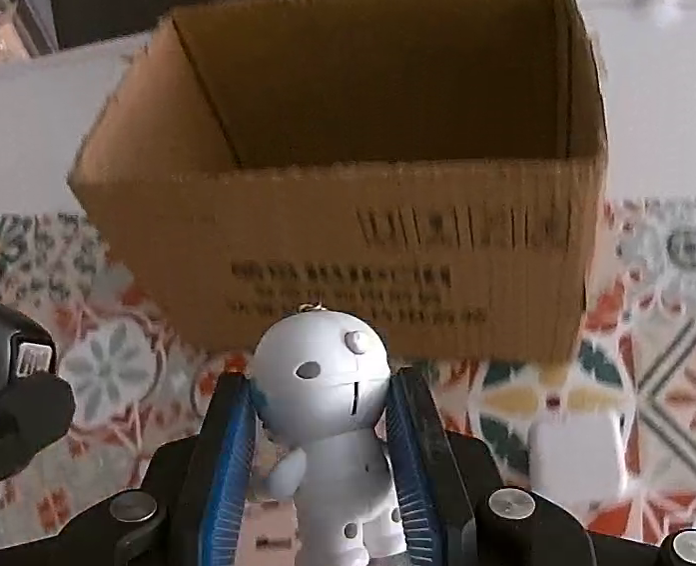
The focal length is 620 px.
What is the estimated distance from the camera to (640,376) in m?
0.302

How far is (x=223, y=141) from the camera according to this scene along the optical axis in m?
0.412

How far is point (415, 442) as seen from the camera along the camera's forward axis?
10.0 cm

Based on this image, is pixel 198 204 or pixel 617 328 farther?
pixel 617 328

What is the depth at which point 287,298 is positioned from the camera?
11.90 inches

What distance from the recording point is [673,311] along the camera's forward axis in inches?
12.51

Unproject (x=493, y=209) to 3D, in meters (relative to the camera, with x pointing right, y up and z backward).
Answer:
(0.054, 0.027, -0.224)

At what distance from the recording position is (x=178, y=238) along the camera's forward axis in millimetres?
279

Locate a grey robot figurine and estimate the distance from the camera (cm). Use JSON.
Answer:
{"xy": [335, 443], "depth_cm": 11.4}

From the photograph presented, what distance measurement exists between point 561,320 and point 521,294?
0.099 feet

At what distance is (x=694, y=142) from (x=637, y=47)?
0.413ft

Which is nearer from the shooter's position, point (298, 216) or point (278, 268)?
point (298, 216)

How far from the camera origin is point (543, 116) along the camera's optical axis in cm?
35.1

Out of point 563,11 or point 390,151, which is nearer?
point 563,11

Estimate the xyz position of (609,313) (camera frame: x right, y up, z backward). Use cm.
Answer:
(14.9, -1.9, -32.8)

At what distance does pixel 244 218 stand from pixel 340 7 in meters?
0.145

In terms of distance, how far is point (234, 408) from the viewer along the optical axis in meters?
0.109

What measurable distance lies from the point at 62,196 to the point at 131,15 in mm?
332
